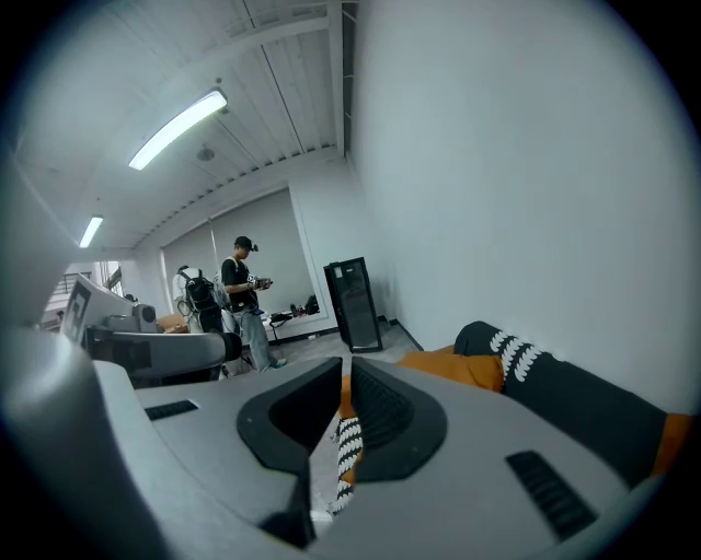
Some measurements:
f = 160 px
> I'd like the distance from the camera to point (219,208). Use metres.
2.33 metres
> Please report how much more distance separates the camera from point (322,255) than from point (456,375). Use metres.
2.02 metres
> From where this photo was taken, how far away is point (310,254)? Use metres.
2.44 metres
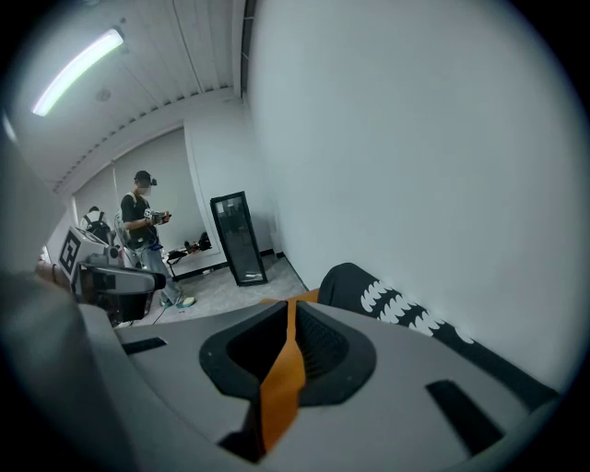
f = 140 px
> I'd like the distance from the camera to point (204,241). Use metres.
2.06 metres
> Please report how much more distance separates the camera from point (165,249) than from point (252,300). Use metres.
0.65 metres
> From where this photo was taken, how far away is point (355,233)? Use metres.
0.41 metres
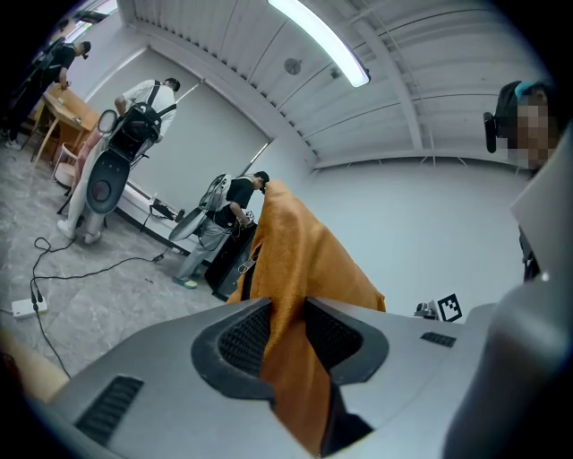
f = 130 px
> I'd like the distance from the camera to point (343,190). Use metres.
1.87 metres
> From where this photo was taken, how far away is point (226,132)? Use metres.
1.85 metres
